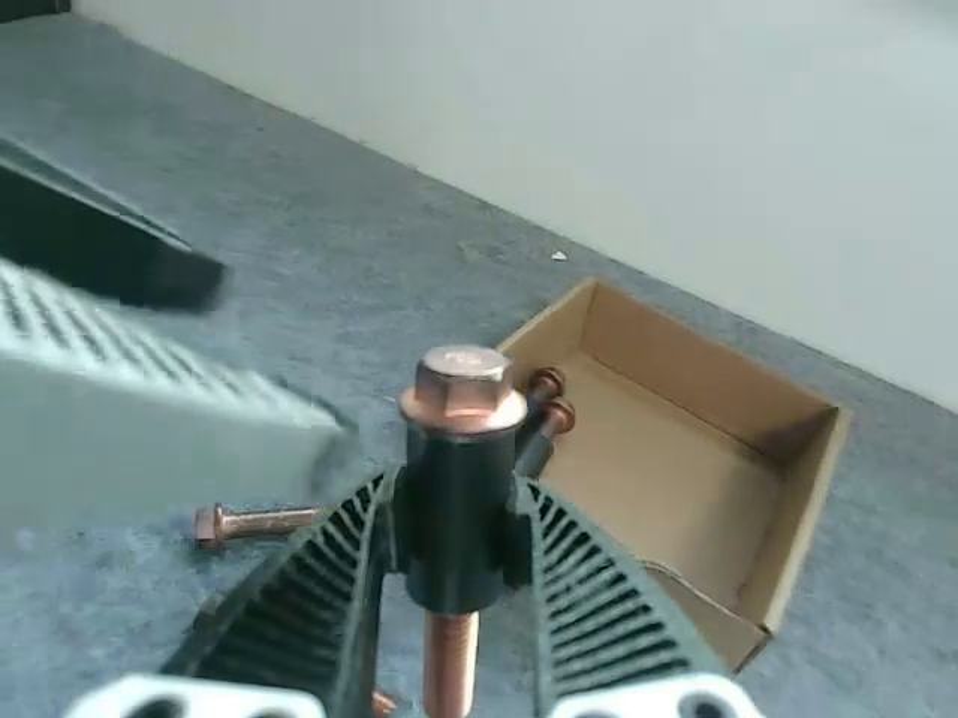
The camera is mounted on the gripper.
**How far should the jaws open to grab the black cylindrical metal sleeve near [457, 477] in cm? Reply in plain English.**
1.7 cm, roughly.

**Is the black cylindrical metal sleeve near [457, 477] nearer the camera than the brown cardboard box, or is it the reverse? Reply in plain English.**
The black cylindrical metal sleeve, by the look of it.

